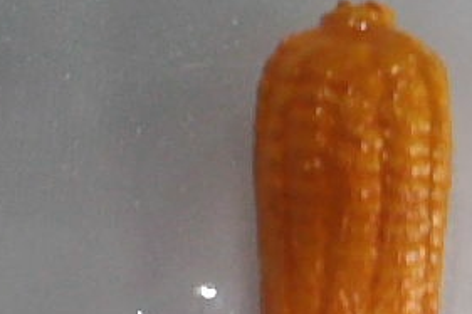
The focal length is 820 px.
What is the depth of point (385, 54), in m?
0.166
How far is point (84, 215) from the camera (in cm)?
21.1
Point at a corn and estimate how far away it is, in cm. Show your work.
Location: (355, 96)
Opposite edges: (262, 303), (439, 303)
Size in pixels = 439 - 262 = 177 px
Physical size ≈ 3.7 cm
Depth = focal length × physical size / size in pixels = 820 × 3.7 / 177 = 17.1 cm
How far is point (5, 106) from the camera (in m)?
0.207
